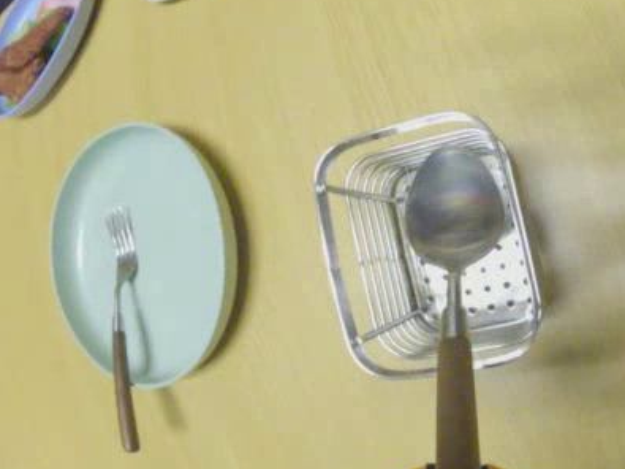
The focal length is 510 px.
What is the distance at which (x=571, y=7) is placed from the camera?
0.243 m

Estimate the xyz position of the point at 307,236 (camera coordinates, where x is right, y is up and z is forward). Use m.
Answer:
(-0.003, -0.002, 0.311)

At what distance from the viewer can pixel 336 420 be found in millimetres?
300

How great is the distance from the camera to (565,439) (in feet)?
0.757

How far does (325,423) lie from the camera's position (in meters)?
0.304

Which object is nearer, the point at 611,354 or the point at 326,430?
the point at 611,354

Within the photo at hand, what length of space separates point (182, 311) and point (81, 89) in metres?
0.271

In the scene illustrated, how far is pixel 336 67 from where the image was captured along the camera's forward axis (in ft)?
1.011

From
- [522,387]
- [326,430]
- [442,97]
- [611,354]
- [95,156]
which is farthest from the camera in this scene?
[95,156]

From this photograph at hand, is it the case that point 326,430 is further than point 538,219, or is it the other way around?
point 326,430

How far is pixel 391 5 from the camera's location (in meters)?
0.294

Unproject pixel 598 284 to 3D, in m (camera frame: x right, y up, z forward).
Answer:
(0.144, -0.029, 0.228)

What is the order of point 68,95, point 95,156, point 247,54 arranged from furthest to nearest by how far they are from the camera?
point 68,95
point 95,156
point 247,54

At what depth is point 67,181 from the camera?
396 millimetres

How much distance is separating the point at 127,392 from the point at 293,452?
129 mm

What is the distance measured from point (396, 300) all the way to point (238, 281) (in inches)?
4.33

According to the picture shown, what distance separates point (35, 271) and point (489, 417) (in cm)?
44.6

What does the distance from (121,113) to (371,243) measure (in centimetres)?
26.2

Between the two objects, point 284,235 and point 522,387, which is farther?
point 284,235

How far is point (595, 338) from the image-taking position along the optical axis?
227 millimetres

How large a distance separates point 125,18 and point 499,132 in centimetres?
37.3

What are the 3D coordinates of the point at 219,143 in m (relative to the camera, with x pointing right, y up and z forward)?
(-0.068, 0.071, 0.347)

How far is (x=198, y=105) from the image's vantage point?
0.359 metres
